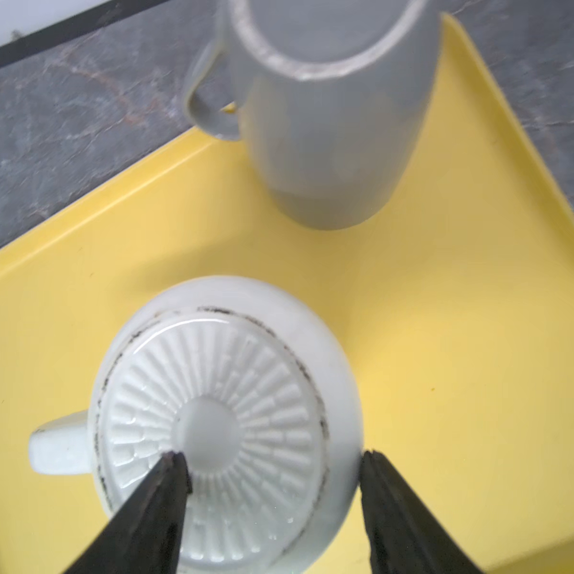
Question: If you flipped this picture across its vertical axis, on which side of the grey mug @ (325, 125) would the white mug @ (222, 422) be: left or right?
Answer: Right.

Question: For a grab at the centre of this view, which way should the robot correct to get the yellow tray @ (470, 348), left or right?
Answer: Right.

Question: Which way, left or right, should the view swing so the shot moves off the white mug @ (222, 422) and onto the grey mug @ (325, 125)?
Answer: Right.

